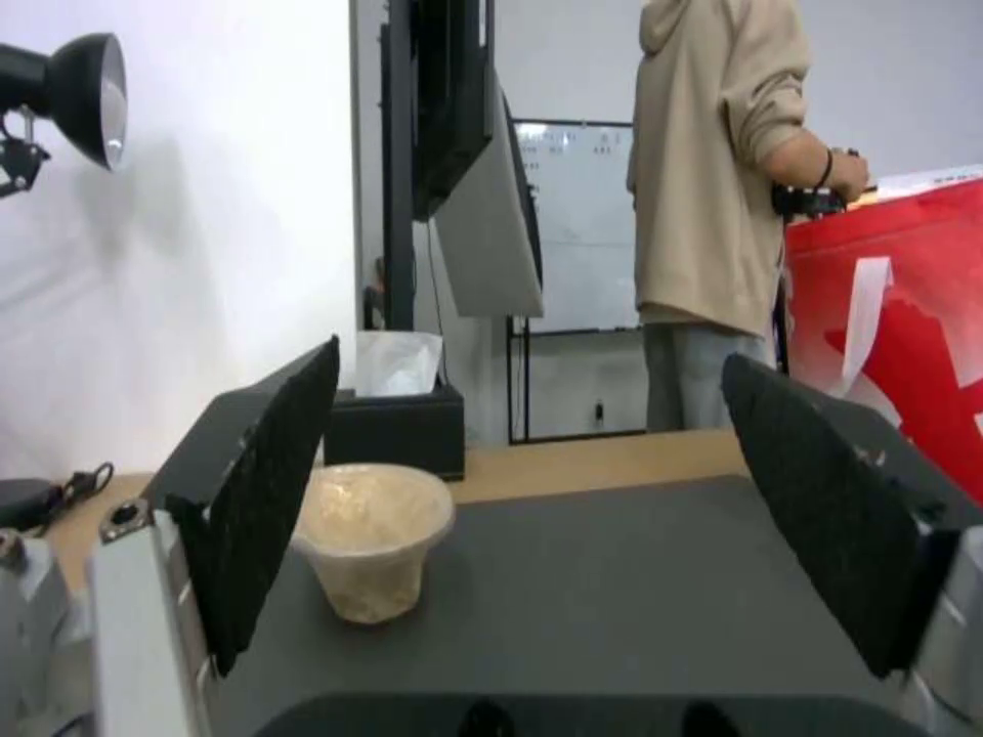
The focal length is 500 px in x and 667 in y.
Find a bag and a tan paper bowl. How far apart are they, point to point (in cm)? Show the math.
Bag: at (886, 277), depth ≈ 47.1 cm
Tan paper bowl: at (370, 520), depth ≈ 50.0 cm
Difference in the image plane ≈ 53.1 cm
Depth difference = 50.0 − 47.1 = 2.9 cm
Straight-line distance = √(difference in the image plane² + depth difference²) = √(53.1² + 2.9²) = 53.2 cm
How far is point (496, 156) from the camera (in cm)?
176.1
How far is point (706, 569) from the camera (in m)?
0.49
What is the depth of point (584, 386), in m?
3.25
